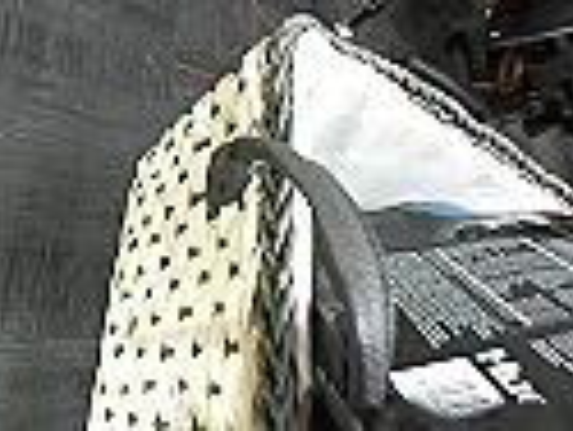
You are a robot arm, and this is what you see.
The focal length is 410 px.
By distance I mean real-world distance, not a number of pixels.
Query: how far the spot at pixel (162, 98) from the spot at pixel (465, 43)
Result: 1187 millimeters.
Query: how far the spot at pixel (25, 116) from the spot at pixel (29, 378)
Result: 430 millimeters.
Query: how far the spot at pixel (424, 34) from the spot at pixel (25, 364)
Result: 1539 millimeters.
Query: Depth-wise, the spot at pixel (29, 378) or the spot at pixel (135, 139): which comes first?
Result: The spot at pixel (29, 378).
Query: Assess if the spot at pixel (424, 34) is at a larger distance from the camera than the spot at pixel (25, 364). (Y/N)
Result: Y.
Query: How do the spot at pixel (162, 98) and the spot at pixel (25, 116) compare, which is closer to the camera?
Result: The spot at pixel (25, 116).
